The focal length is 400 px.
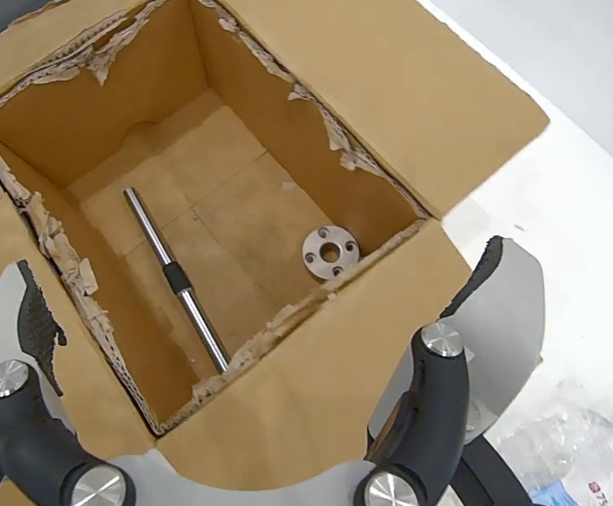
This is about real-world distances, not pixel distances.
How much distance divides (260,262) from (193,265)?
0.072 meters

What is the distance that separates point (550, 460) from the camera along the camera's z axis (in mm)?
360

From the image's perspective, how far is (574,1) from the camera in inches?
54.36

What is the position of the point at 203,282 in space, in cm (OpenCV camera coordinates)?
(-11.4, 3.2, 41.9)

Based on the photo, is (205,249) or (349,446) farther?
(205,249)

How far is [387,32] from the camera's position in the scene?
1.019 ft

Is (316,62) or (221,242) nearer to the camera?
(316,62)

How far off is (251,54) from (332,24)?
0.071 meters

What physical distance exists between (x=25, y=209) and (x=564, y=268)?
50.9 centimetres

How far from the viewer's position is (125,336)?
0.295 metres

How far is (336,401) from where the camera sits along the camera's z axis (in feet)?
0.851

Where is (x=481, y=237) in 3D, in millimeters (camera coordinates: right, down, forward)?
(181, -16, 446)

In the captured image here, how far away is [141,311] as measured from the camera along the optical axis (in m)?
0.382

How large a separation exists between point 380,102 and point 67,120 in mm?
295

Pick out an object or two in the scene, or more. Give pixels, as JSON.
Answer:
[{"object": "clear plastic bottle", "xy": [572, 456]}]

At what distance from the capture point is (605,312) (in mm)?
435

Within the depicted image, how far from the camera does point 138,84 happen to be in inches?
15.10

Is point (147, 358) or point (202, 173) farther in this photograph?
point (202, 173)
